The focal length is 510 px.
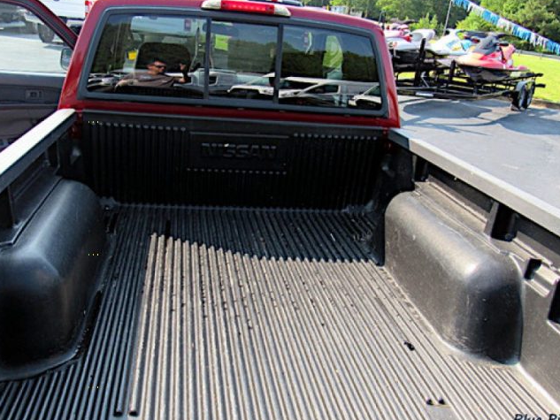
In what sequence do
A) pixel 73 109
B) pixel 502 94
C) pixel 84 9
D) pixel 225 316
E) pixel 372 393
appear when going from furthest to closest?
pixel 84 9 → pixel 502 94 → pixel 73 109 → pixel 225 316 → pixel 372 393

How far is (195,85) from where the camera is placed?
11.1ft

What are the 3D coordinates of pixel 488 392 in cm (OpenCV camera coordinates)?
(85, 74, 210)

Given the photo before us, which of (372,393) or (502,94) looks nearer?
(372,393)

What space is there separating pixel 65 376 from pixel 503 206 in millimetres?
2057

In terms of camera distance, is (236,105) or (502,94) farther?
(502,94)

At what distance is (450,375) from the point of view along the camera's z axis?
87.2 inches

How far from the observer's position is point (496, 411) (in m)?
2.00

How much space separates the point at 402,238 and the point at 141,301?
1.50m

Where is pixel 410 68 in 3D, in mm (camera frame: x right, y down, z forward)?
(3229, -3496, 12674)

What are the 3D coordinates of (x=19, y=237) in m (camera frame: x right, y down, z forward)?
(-1.09, 0.12, 2.11)

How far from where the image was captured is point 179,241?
315cm

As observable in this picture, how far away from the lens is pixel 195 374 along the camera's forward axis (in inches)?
82.1

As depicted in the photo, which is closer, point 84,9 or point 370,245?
point 370,245

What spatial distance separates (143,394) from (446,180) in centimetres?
202

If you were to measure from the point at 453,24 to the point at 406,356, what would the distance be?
69.9m

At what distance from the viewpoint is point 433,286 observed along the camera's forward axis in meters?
2.60

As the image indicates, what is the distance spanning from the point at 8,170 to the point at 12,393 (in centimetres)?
86

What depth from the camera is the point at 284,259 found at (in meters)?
3.08

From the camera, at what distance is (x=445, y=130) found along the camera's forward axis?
11390 mm

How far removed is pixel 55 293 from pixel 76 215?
62cm

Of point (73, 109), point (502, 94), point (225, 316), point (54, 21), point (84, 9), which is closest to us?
point (225, 316)

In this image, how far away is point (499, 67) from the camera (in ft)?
40.4
